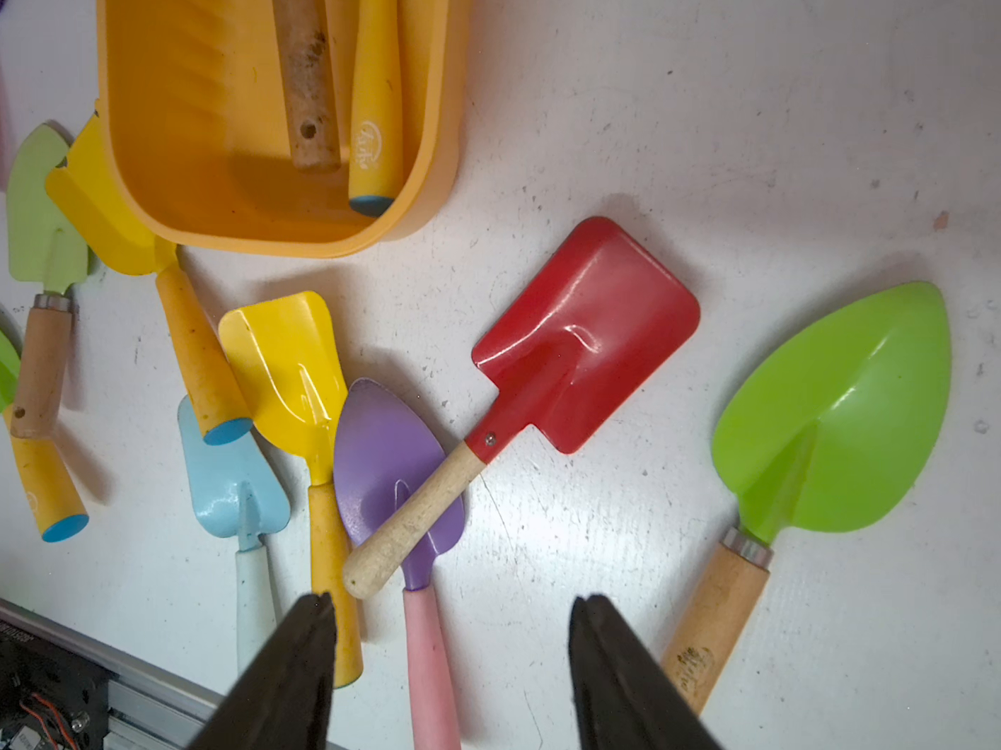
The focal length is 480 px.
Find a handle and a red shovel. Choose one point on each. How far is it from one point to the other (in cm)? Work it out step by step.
Handle: pixel (373, 561), depth: about 23.5 cm
Red shovel: pixel (605, 314), depth: about 21.6 cm
Gap across the image: about 15.6 cm
Depth gap = 23.5 - 21.6 = 1.9 cm
Straight-line distance = sqrt(gap across the image^2 + depth gap^2) = sqrt(15.6^2 + 1.9^2) = 15.7 cm
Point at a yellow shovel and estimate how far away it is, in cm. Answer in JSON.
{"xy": [81, 187], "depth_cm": 29.8}
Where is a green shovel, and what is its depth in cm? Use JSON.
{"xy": [831, 423], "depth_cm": 19.9}
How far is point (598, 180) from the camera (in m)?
0.221
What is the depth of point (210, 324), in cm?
29.5
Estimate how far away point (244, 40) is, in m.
0.261
